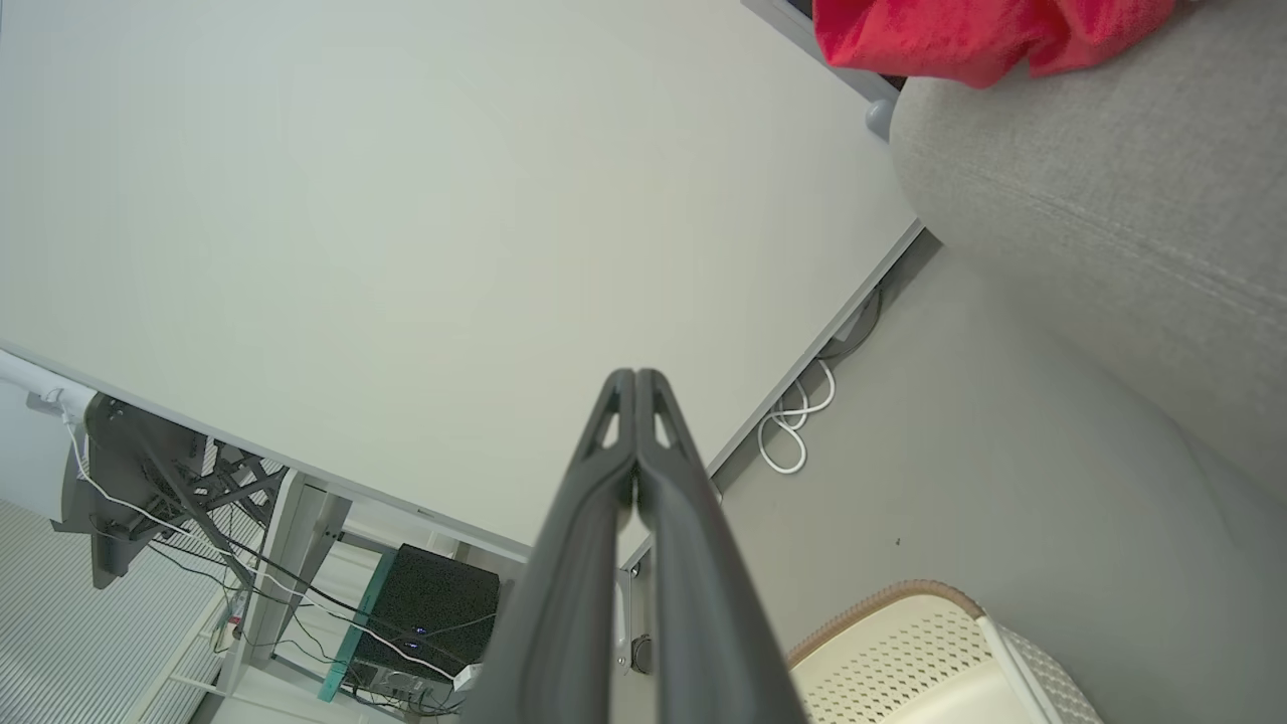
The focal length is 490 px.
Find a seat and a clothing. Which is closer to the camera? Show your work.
Seat: pixel (1115, 201), depth ≈ 20.1 cm
Clothing: pixel (965, 35), depth ≈ 22.9 cm
Compare the depths: 20.1 < 22.9
Closer: seat
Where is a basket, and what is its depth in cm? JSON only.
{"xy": [905, 643], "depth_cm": 44.8}
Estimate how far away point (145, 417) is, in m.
0.942
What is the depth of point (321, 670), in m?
1.617
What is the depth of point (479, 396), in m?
0.827
